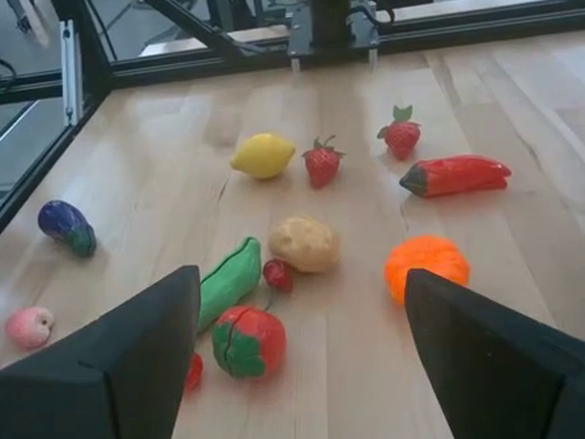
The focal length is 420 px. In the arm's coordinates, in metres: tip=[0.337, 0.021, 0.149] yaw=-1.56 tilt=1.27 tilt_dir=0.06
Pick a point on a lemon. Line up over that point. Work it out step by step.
Lemon: at (262, 155)
Going straight down, the gripper lands: below the picture
Error right in the picture ≈ -0.030 m
Error up in the picture ≈ 0.280 m
Picture right, in the arm's axes = (cos(yaw), sin(yaw)) = (cos(-1.56), sin(-1.56)) = (0.011, -1.000)
Picture up, in the arm's axes = (-sin(yaw), cos(yaw)) = (1.000, 0.011)
Move = error right * picture right + error up * picture up = -0.030 * (0.011, -1.000) + 0.280 * (1.000, 0.011) = (0.280, 0.033) m
Goal = tip + move = (0.337, 0.021) + (0.280, 0.033) = (0.617, 0.054) m
Distance to move = sqrt(0.280^2 + 0.033^2) = 0.282 m
Lined up before the move (within 0.02 m)? 0.282 >= 0.02, so no
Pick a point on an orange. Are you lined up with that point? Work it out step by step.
Orange: at (428, 252)
Going straight down, the gripper lands: below the picture
Error right in the picture ≈ 0.077 m
Error up in the picture ≈ 0.129 m
Picture right, in the arm's axes = (cos(yaw), sin(yaw)) = (cos(-1.56), sin(-1.56)) = (0.011, -1.000)
Picture up, in the arm's axes = (-sin(yaw), cos(yaw)) = (1.000, 0.011)
Move = error right * picture right + error up * picture up = 0.077 * (0.011, -1.000) + 0.129 * (1.000, 0.011) = (0.130, -0.076) m
Goal = tip + move = (0.337, 0.021) + (0.130, -0.076) = (0.467, -0.055) m
Distance to move = sqrt(0.130^2 + (-0.076)^2) = 0.151 m
Lined up (within 0.02 m)? 0.151 >= 0.02, so no
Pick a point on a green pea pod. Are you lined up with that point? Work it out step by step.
Green pea pod: at (230, 281)
Going straight down, the gripper lands: below the picture
Error right in the picture ≈ -0.056 m
Error up in the picture ≈ 0.138 m
Picture right, in the arm's axes = (cos(yaw), sin(yaw)) = (cos(-1.56), sin(-1.56)) = (0.011, -1.000)
Picture up, in the arm's axes = (-sin(yaw), cos(yaw)) = (1.000, 0.011)
Move = error right * picture right + error up * picture up = -0.056 * (0.011, -1.000) + 0.138 * (1.000, 0.011) = (0.137, 0.058) m
Goal = tip + move = (0.337, 0.021) + (0.137, 0.058) = (0.474, 0.079) m
Distance to move = sqrt(0.137^2 + 0.058^2) = 0.149 m
Lined up (within 0.02 m)? 0.149 >= 0.02, so no
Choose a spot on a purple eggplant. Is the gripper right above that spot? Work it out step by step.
Purple eggplant: at (62, 222)
Going straight down, the gripper lands: below the picture
Error right in the picture ≈ -0.215 m
Error up in the picture ≈ 0.227 m
Picture right, in the arm's axes = (cos(yaw), sin(yaw)) = (cos(-1.56), sin(-1.56)) = (0.011, -1.000)
Picture up, in the arm's axes = (-sin(yaw), cos(yaw)) = (1.000, 0.011)
Move = error right * picture right + error up * picture up = -0.215 * (0.011, -1.000) + 0.227 * (1.000, 0.011) = (0.225, 0.217) m
Goal = tip + move = (0.337, 0.021) + (0.225, 0.217) = (0.562, 0.238) m
Distance to move = sqrt(0.225^2 + 0.217^2) = 0.313 m
Lined up (within 0.02 m)? 0.313 >= 0.02, so no
